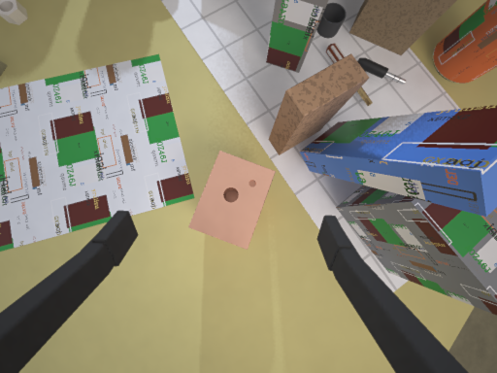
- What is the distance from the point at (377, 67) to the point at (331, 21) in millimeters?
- Approximately 98 millimeters.
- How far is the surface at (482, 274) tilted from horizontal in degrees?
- Approximately 1°.
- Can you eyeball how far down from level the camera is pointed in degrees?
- Approximately 82°.
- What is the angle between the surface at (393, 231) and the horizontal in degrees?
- Approximately 90°.
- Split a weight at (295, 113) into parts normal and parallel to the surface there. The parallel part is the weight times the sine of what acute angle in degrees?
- Approximately 89°.
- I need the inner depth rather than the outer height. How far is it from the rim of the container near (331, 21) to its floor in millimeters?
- Approximately 20 millimeters.
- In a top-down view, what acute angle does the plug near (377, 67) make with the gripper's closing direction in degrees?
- Approximately 25°.
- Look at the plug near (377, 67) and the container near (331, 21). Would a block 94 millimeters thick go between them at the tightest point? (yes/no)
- No.
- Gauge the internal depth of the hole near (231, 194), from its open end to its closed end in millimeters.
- Approximately 24 millimeters.
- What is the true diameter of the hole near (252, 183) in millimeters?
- Approximately 6 millimeters.
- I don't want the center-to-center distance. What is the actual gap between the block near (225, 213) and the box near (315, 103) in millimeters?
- Approximately 42 millimeters.
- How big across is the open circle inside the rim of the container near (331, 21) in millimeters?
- Approximately 31 millimeters.
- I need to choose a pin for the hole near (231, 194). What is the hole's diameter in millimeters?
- Approximately 13 millimeters.
